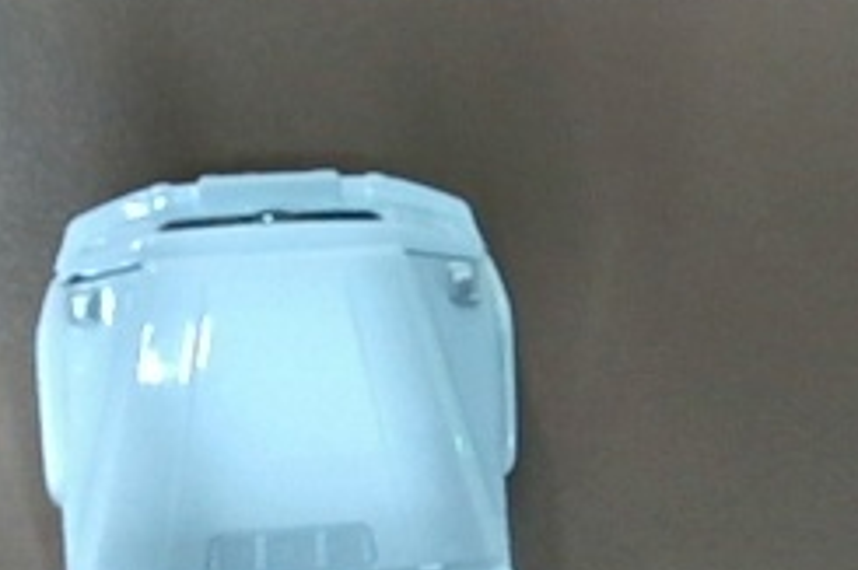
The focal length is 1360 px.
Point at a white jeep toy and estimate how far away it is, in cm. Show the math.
Location: (274, 351)
Opposite edges: (50, 487), (513, 442)
Size in pixels = sqrt((513 - 50)^2 + (487 - 442)^2) = 465 px
Actual size ≈ 4.8 cm
Distance = focal length * actual size / size in pixels = 1360 * 4.8 / 465 = 14.0 cm
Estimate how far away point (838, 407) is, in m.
0.174
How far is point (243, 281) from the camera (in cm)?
13.9
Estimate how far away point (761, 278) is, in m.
0.170
